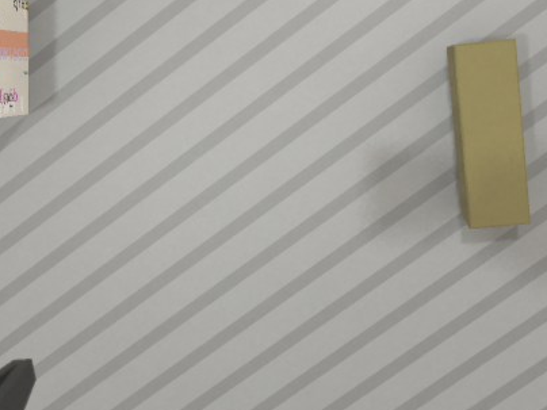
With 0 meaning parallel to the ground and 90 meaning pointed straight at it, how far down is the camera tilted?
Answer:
77 deg
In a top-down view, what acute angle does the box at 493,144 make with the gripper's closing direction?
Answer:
86 deg
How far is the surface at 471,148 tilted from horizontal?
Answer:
2 deg
